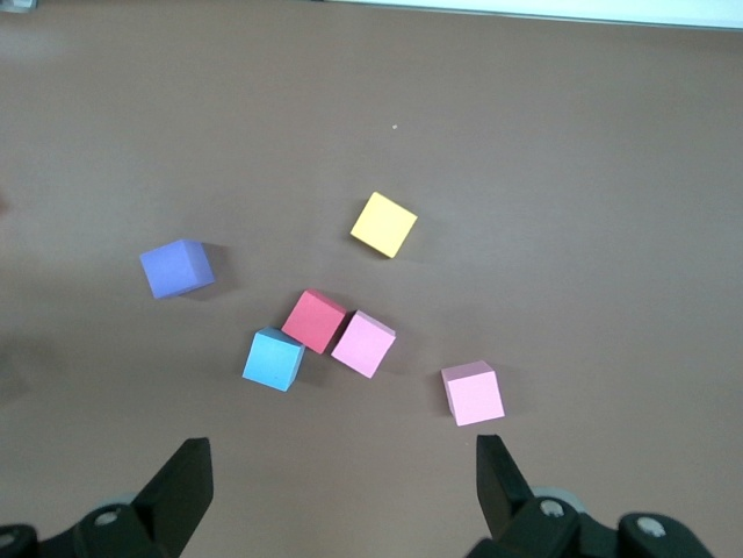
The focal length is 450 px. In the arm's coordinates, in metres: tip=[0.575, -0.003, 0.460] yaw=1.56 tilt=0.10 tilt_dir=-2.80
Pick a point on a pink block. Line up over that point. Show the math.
Pink block: at (473, 394)
Spot straight below the gripper: (375, 320)
Gap right in the image ≈ 0.124 m
Gap up in the image ≈ -0.093 m
Image right, in the arm's axes = (cos(yaw), sin(yaw)) = (cos(1.56), sin(1.56)) = (0.011, 1.000)
Image up, in the arm's axes = (-sin(yaw), cos(yaw)) = (-1.000, 0.011)
Move = gap right · image right + gap up · image up = 0.124 · (0.011, 1.000) + (-0.093) · (-1.000, 0.011) = (0.094, 0.123) m
New position = tip + move = (0.575, -0.003) + (0.094, 0.123) = (0.669, 0.120) m
Distance to move = √(0.094² + 0.123²) = 0.155 m
Lined up already (within 0.02 m)? 0.155 ≥ 0.02, so no
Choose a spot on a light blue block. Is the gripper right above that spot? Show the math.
Light blue block: at (274, 357)
Spot straight below the gripper: (375, 320)
Gap right in the image ≈ -0.128 m
Gap up in the image ≈ -0.044 m
Image right, in the arm's axes = (cos(yaw), sin(yaw)) = (cos(1.56), sin(1.56)) = (0.011, 1.000)
Image up, in the arm's axes = (-sin(yaw), cos(yaw)) = (-1.000, 0.011)
Move = gap right · image right + gap up · image up = -0.128 · (0.011, 1.000) + (-0.044) · (-1.000, 0.011) = (0.043, -0.128) m
New position = tip + move = (0.575, -0.003) + (0.043, -0.128) = (0.618, -0.131) m
Distance to move = √(0.043² + (-0.128)²) = 0.135 m
Lined up (within 0.02 m)? 0.135 ≥ 0.02, so no
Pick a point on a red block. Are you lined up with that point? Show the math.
Red block: at (314, 322)
Spot straight below the gripper: (375, 320)
Gap right in the image ≈ -0.076 m
Gap up in the image ≈ -0.001 m
Image right, in the arm's axes = (cos(yaw), sin(yaw)) = (cos(1.56), sin(1.56)) = (0.011, 1.000)
Image up, in the arm's axes = (-sin(yaw), cos(yaw)) = (-1.000, 0.011)
Move = gap right · image right + gap up · image up = -0.076 · (0.011, 1.000) + (-0.001) · (-1.000, 0.011) = (0.000, -0.076) m
New position = tip + move = (0.575, -0.003) + (0.000, -0.076) = (0.575, -0.079) m
Distance to move = √(0.000² + (-0.076)²) = 0.076 m
Lined up (within 0.02 m)? 0.076 ≥ 0.02, so no
